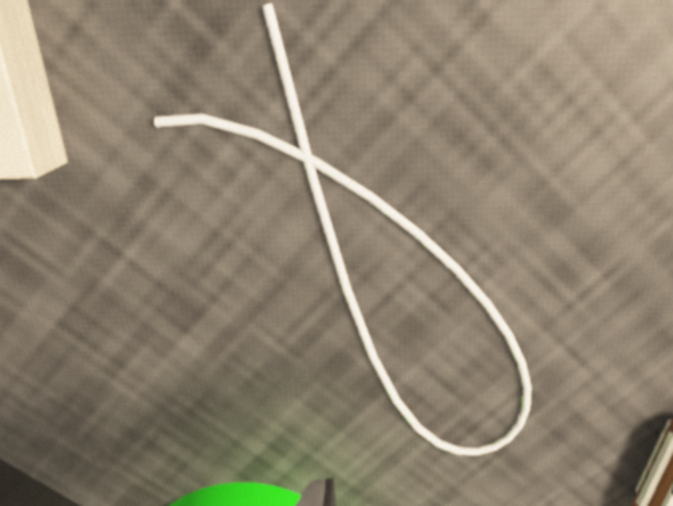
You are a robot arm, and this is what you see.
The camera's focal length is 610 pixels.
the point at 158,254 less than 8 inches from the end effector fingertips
yes

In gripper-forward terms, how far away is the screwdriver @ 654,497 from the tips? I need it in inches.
In the pointing direction, the distance still to close between the jaws and the screwdriver @ 654,497 is 4.0 inches.

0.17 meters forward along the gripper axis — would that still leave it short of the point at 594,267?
no

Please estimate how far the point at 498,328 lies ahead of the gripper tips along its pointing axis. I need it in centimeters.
Projected onto the approach axis, the distance from the fingertips to the point at 498,328 comes to 11.6 centimeters.

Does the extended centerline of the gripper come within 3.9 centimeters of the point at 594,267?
no

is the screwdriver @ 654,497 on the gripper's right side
yes

